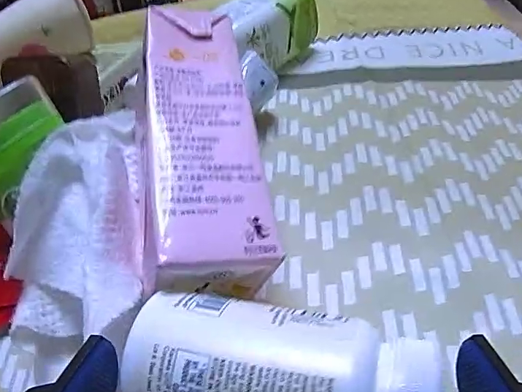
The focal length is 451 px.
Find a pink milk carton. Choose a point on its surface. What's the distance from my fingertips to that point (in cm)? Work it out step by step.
Where the fingertips would meet: at (290, 345), depth: about 12.9 cm
Pink milk carton: at (201, 151), depth: about 14.7 cm
Ahead = object depth - fingertip depth = 14.7 - 12.9 = 1.8 cm
Right of the fingertips: about -3.0 cm
Down from the fingertips: about -6.0 cm
Straight-line distance = sqrt(ahead^2 + right^2 + down^2) = sqrt(1.8^2 + (-3.0)^2 + (-6.0)^2) = 6.9 cm
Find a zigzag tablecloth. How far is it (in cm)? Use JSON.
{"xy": [473, 195], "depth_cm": 20.8}
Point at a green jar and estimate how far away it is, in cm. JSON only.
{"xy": [5, 151], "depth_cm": 15.9}
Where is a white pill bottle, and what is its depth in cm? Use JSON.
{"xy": [260, 386], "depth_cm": 10.5}
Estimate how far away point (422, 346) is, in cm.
11.5
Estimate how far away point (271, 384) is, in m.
0.10
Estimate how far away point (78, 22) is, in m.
0.27
